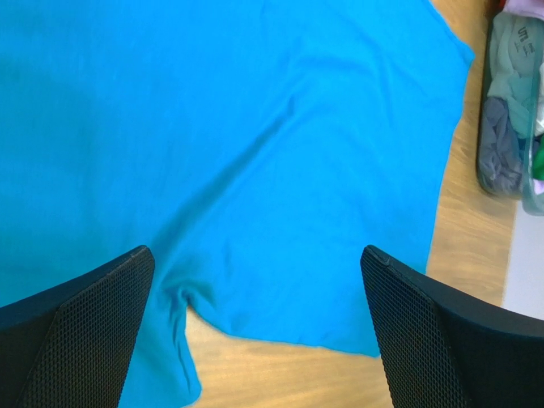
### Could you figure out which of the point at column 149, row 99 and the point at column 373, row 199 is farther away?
the point at column 373, row 199

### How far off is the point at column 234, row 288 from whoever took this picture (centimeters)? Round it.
approx. 31 centimeters

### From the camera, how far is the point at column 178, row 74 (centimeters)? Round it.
approx. 27 centimeters

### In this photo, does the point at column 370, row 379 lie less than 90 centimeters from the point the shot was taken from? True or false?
true

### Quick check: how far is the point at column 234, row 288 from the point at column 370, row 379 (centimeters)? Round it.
approx. 25 centimeters

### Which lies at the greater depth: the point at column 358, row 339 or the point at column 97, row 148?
the point at column 358, row 339

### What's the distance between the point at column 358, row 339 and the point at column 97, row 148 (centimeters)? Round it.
approx. 34 centimeters

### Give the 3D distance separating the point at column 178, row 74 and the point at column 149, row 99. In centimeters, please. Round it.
approx. 3 centimeters

